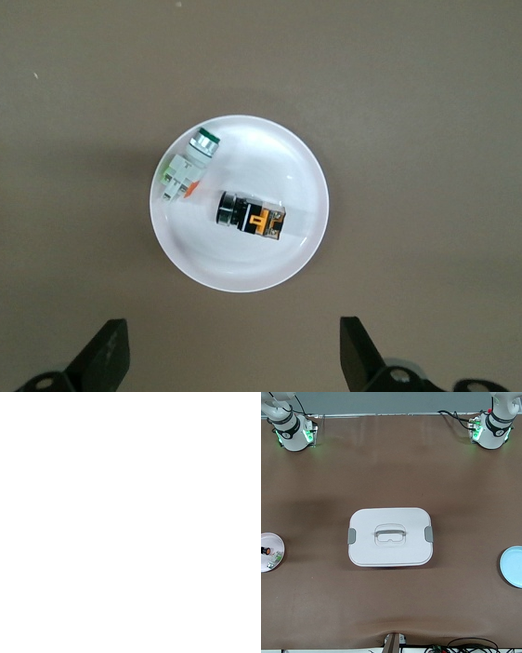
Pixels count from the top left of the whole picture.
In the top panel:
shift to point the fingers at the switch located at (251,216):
right: 0.6 cm, then up: 1.5 cm
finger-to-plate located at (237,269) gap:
23.2 cm
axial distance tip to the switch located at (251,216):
19.0 cm
